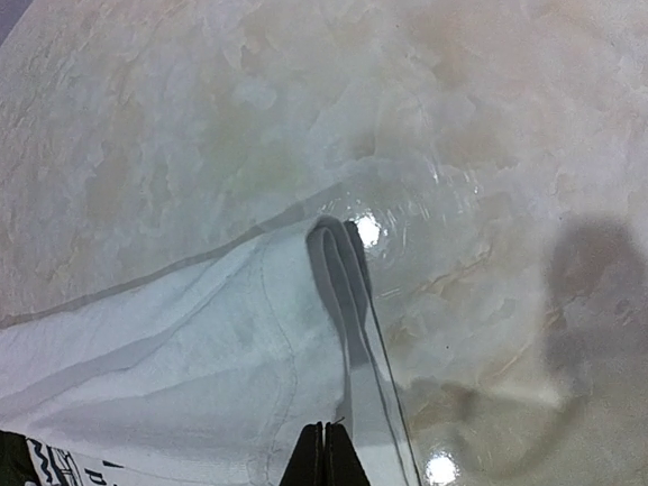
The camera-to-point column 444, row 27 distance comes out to 139 mm.
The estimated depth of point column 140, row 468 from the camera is 195 mm.
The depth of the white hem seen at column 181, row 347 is 182 mm.
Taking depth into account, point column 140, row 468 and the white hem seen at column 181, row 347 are 101 mm apart.
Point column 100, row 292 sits 208 mm from the camera.
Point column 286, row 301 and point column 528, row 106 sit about 126 mm from each other.
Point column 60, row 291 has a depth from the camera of 228 mm.
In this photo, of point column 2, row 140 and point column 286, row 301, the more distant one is point column 2, row 140.
